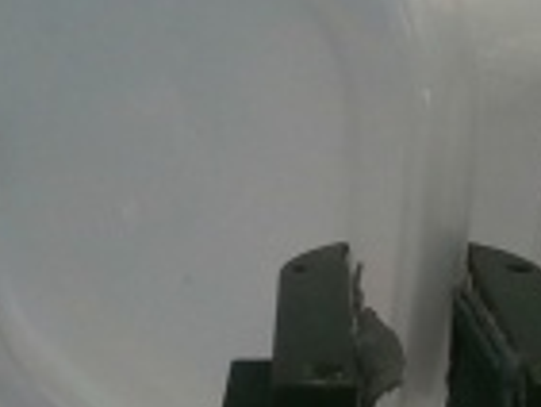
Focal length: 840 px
Under 0.057 m from the camera, the spot at column 347, row 67? (yes/no)
=> no
How far away does the spot at column 316, row 67 sit from the point where this was shot in m? Use a full sentence.
=> The camera's distance to the spot at column 316, row 67 comes out to 0.110 m.
Measure how far the spot at column 136, row 90 and the spot at column 347, row 67 are from each other. [m] Reply in plain English.
=> Straight-line distance, the spot at column 136, row 90 to the spot at column 347, row 67: 0.063 m.
